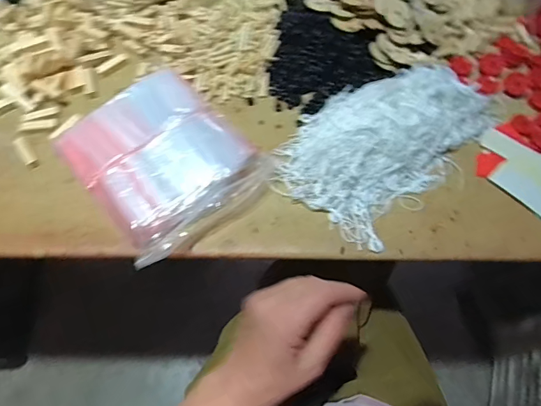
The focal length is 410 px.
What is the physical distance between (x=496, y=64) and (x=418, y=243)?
0.806ft

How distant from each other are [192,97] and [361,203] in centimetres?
23.1

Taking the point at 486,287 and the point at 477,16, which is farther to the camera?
the point at 486,287

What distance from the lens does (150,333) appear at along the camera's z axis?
3.554 feet

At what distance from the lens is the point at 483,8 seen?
0.511m

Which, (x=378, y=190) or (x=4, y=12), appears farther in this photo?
(x=4, y=12)

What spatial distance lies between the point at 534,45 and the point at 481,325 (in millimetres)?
788

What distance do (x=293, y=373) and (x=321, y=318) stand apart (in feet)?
0.156

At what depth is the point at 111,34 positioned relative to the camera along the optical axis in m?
0.539

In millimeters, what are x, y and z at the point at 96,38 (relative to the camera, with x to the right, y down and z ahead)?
(-224, -212, 535)

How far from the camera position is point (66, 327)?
1.119 m

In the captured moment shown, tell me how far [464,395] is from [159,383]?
0.790 meters

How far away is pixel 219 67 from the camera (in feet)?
1.683

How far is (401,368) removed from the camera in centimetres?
53.6

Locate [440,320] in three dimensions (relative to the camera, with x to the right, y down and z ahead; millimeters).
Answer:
(469, 324, 1131)

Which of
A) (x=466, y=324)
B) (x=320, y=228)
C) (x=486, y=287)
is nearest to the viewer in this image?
(x=320, y=228)

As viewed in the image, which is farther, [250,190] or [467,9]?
[467,9]

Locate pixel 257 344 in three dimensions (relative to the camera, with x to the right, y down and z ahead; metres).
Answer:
(-0.010, 0.111, 0.325)

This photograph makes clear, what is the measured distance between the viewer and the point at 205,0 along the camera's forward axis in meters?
0.577

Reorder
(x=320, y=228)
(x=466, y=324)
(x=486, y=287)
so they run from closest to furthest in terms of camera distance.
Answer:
(x=320, y=228), (x=486, y=287), (x=466, y=324)

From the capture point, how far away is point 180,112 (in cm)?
46.8

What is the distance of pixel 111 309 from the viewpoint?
3.630 feet

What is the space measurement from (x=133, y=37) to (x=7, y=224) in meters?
0.273
